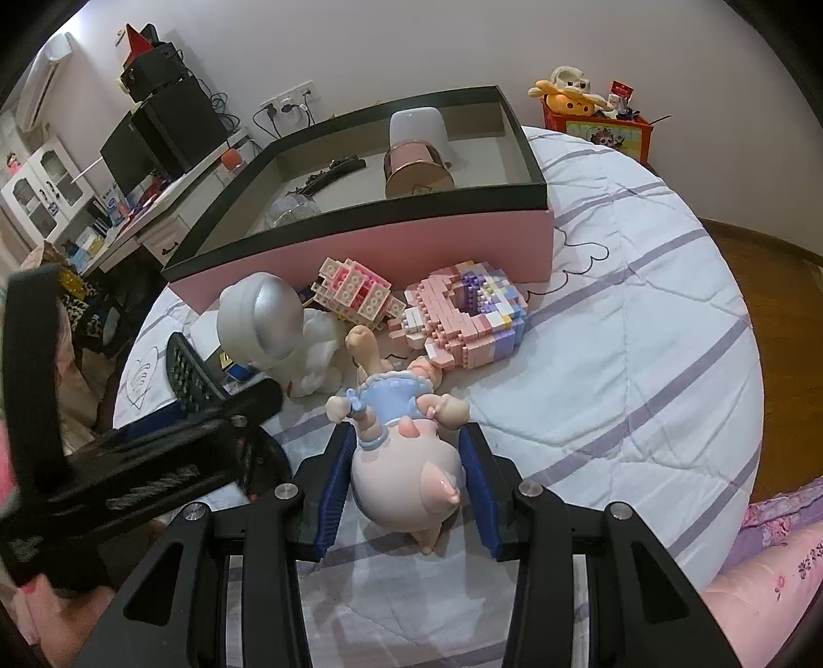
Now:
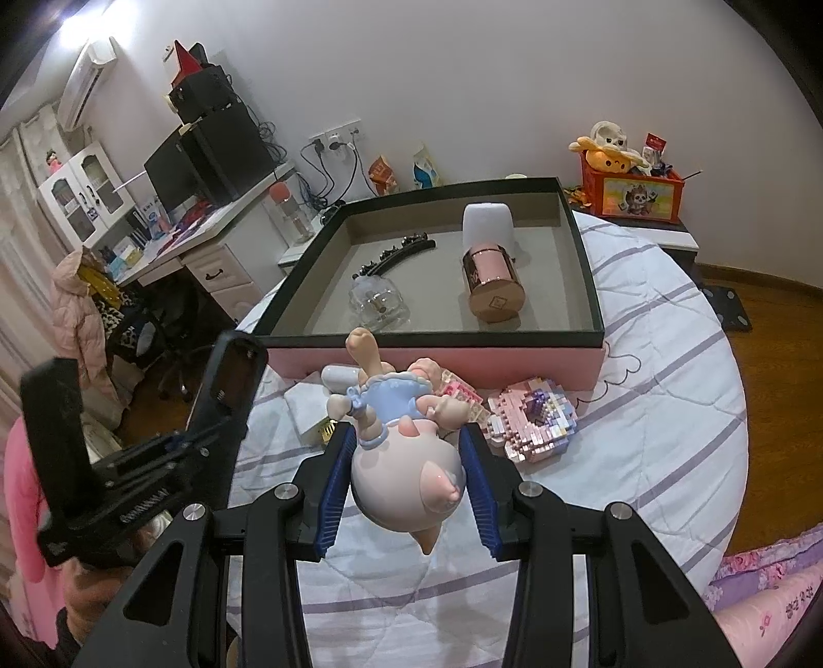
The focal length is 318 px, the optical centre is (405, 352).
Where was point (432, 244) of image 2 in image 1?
[362, 164]
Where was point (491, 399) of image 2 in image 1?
[409, 290]
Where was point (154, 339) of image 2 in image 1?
[118, 326]
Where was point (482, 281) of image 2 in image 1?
[399, 167]
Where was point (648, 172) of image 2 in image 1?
[614, 116]
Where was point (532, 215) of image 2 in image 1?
[473, 128]
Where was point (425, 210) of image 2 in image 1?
[356, 134]
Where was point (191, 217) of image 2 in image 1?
[148, 196]
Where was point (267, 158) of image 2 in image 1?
[220, 128]
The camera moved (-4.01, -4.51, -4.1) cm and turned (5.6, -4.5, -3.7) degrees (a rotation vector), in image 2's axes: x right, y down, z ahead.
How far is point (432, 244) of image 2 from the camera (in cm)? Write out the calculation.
Same point in image 1: (362, 164)
Lens distortion: too large to triangulate
Depth by eye ≈ 34.9 cm
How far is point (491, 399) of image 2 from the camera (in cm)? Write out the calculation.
Same point in image 1: (409, 290)
Lens distortion: small
Without the rotation = (409, 290) rotated by (-5.6, 4.5, 3.7) degrees = (437, 323)
Disparity in y = 323 - 399 = -76 px
Pixels from centre = 323 - 352 = -29 px
Depth = (focal length · move down - pixels from centre · move ahead) / disparity = (318 · (-4.51) - (-29) · (-4.1)) / (-76) = (-1434.18 - 118.9) / (-76) = -1553.08 / (-76) = 20.4 cm
